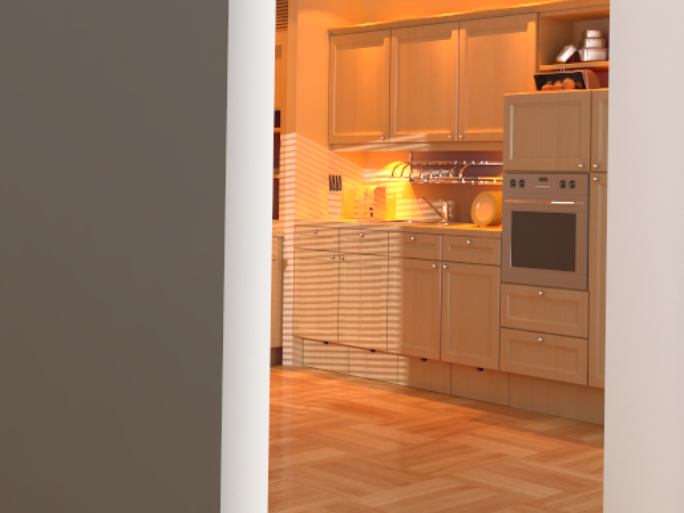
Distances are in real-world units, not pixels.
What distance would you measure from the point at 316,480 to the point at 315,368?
277 cm

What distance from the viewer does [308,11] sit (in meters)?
7.65

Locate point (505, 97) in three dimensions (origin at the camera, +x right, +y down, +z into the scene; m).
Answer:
(0.88, -0.85, 6.24)

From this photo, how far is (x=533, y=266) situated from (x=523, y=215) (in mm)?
272

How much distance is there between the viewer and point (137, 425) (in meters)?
2.29

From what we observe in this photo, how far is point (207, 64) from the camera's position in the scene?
208 centimetres

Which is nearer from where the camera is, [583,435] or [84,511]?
[84,511]

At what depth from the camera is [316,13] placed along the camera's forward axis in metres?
7.69

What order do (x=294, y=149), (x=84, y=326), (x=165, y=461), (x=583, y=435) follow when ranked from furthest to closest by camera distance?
(x=294, y=149) → (x=583, y=435) → (x=84, y=326) → (x=165, y=461)

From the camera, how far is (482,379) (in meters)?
6.58

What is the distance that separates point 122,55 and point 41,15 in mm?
357

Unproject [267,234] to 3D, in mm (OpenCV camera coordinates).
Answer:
(-131, -40, 2117)

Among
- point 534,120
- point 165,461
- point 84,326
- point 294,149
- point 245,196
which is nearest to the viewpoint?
point 245,196

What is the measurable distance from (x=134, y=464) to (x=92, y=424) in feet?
0.56

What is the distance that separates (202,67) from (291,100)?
5614 mm

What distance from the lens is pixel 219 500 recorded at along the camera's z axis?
2.09 meters

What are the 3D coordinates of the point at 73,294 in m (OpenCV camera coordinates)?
(-0.54, 0.07, 2.47)

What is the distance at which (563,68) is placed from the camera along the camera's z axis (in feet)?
20.3

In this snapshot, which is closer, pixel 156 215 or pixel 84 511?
pixel 156 215

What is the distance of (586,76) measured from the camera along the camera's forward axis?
6064mm

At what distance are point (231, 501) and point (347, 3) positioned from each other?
614 cm

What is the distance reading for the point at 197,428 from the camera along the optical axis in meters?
2.14

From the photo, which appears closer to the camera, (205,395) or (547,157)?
(205,395)
